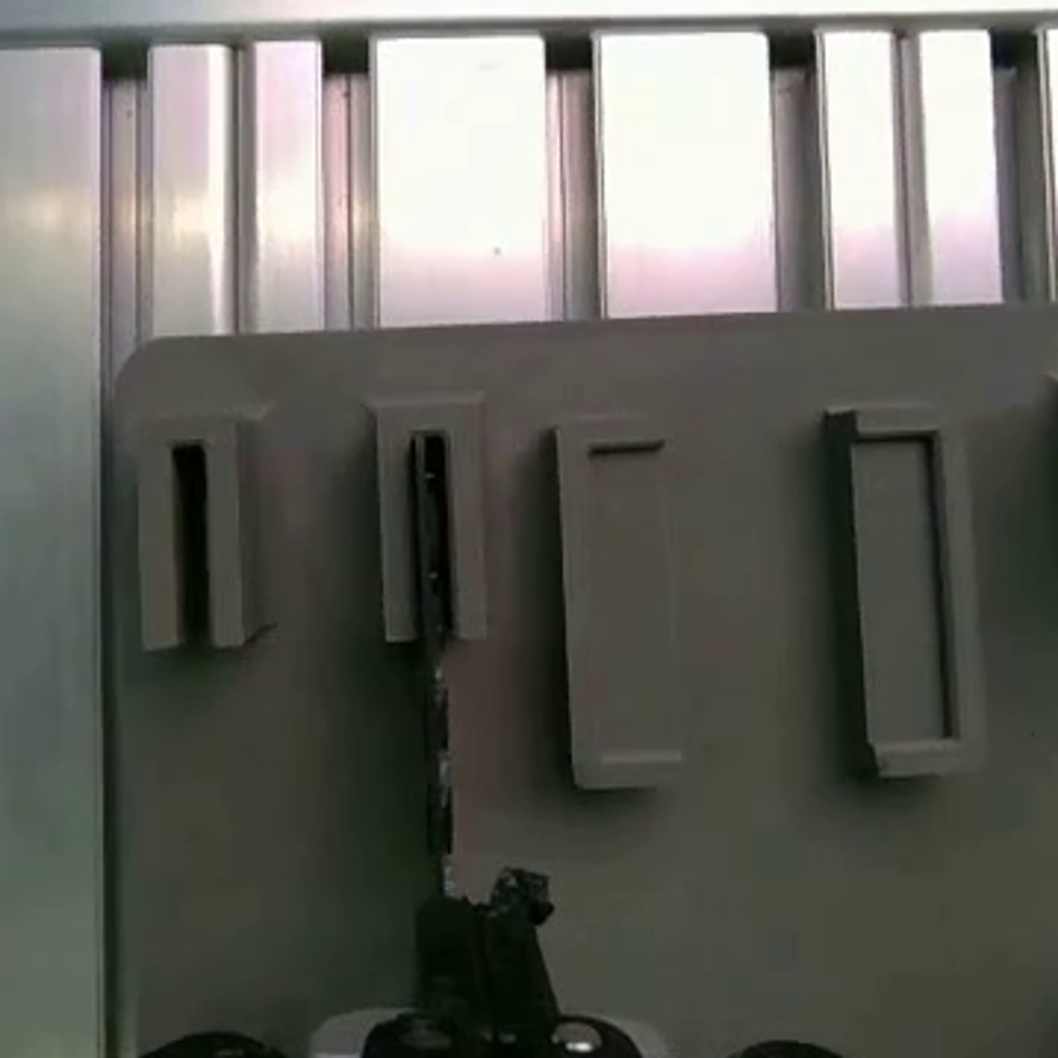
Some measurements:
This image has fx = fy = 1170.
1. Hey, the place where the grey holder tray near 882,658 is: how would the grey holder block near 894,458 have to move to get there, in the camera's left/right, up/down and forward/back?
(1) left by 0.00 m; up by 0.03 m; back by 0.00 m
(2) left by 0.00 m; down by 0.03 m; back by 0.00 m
2
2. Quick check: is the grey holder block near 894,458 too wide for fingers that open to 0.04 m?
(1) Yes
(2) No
2
